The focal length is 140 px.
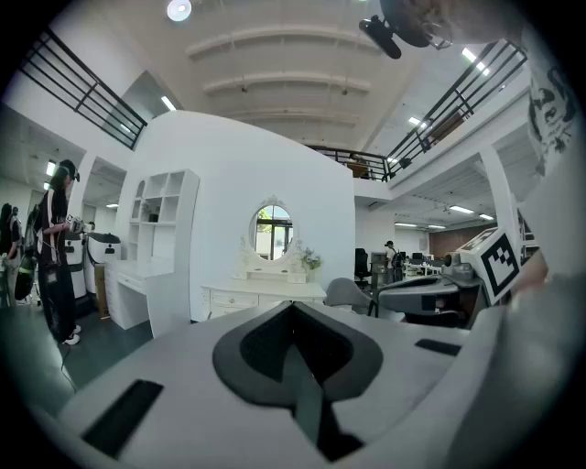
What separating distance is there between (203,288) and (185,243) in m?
0.75

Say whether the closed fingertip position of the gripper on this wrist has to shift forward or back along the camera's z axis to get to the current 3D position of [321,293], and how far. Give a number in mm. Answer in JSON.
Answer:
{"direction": "forward", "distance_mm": 923}

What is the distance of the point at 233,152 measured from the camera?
1575 mm

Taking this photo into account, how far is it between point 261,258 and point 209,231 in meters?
0.71

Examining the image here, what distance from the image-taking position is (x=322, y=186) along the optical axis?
5.062ft

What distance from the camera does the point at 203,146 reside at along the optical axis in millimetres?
1587

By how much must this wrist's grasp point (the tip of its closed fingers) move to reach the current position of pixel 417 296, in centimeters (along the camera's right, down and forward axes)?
(13.9, 1.9, 1.4)

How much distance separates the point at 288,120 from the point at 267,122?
0.78m

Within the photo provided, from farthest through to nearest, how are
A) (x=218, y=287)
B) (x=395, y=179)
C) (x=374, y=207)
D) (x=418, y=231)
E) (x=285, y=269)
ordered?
(x=418, y=231), (x=374, y=207), (x=395, y=179), (x=285, y=269), (x=218, y=287)

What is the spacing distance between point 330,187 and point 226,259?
1.44 metres

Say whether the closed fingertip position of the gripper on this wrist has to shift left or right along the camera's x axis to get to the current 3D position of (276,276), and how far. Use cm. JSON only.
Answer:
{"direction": "left", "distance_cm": 17.5}

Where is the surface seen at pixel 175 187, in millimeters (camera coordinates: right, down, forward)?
(-1434, -583, 1349)

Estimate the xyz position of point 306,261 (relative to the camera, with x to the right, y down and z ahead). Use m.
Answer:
(0.129, 0.258, 1.332)

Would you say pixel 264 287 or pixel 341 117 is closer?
pixel 264 287

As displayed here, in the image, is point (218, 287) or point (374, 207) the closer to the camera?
point (218, 287)

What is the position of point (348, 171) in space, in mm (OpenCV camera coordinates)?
(699, -801, 1602)

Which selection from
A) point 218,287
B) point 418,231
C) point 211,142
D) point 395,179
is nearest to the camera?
point 218,287

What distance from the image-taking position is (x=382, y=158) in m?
3.40

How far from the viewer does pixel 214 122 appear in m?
1.65

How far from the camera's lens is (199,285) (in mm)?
1437

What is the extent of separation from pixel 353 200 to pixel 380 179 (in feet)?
9.01

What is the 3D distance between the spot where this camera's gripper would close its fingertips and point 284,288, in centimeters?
110.2

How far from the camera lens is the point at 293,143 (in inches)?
63.26

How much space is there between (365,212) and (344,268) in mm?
3213

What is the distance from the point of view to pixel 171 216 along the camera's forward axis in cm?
132.4

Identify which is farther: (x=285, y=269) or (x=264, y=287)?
(x=285, y=269)

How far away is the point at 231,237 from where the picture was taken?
1.46 meters
